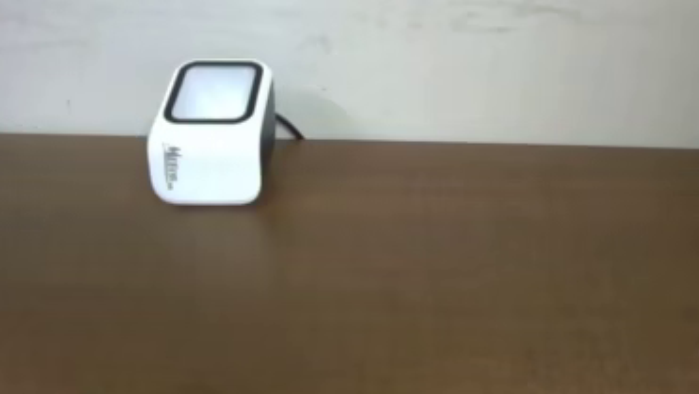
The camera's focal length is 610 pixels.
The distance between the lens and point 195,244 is 47 cm.
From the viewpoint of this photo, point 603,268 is 42 cm away.
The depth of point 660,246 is 45 cm.
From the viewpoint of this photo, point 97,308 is 40 cm away.
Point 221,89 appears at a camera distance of 54 cm.
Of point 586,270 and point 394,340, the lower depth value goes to point 394,340.
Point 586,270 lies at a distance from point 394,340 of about 16 cm.
